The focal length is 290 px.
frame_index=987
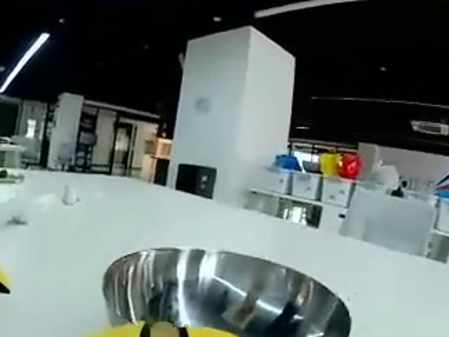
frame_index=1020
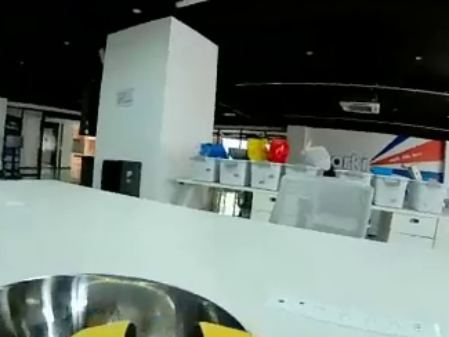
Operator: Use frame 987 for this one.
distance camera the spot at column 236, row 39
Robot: 3.09 meters
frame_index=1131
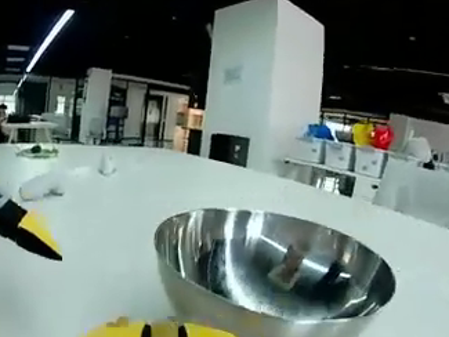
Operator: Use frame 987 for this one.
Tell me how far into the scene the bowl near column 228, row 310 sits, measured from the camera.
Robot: 0.25 meters
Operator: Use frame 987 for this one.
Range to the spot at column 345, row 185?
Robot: 2.27 meters
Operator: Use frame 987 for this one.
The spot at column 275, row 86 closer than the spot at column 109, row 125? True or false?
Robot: True
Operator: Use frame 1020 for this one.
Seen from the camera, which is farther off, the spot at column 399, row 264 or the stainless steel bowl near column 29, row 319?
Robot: The spot at column 399, row 264
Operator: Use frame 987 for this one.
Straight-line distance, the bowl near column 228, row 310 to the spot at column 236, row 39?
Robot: 3.25 meters
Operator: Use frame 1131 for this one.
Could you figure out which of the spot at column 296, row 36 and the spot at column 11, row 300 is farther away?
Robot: The spot at column 296, row 36
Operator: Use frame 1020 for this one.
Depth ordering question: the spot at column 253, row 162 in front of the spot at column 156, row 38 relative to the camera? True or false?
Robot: True
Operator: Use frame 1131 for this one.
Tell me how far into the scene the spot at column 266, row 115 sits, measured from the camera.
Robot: 2.87 meters
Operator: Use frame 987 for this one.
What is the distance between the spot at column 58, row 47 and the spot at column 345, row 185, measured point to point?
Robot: 4.66 meters
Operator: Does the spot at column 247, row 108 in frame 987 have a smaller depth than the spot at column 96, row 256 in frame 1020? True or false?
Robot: False
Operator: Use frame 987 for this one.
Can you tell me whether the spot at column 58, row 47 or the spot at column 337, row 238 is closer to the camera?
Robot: The spot at column 337, row 238
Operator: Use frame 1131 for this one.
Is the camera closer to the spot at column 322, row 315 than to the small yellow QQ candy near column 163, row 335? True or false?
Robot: False
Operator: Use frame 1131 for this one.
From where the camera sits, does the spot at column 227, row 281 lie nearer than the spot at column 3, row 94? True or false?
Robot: True
